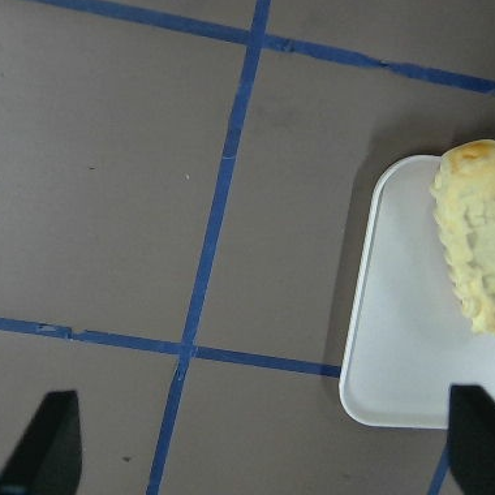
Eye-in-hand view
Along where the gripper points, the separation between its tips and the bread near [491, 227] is 245 millimeters.
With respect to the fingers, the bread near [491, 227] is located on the right.
